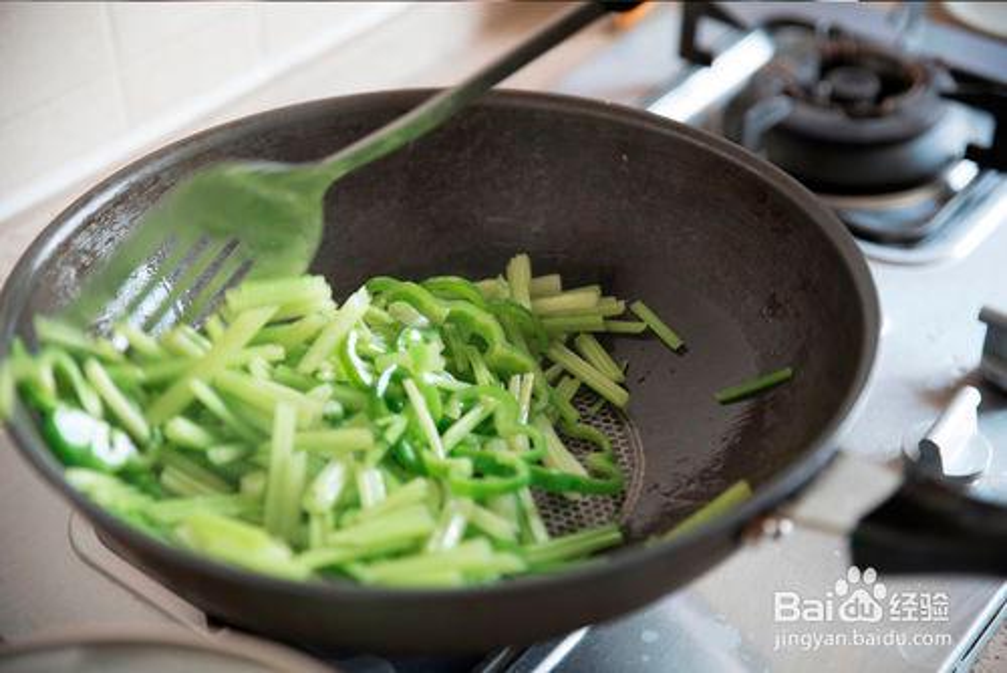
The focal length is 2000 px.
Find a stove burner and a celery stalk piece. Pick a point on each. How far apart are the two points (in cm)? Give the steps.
Stove burner: at (848, 115), depth: about 96.3 cm
Celery stalk piece: at (444, 563), depth: about 67.1 cm
Difference in the image plane: about 26.1 cm
Depth difference = 96.3 - 67.1 = 29.2 cm
Total distance = sqrt(difference in the image plane^2 + depth difference^2) = sqrt(26.1^2 + 29.2^2) = 39.2 cm
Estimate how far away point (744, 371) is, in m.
0.788
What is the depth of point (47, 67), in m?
0.875
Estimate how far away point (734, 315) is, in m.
0.802
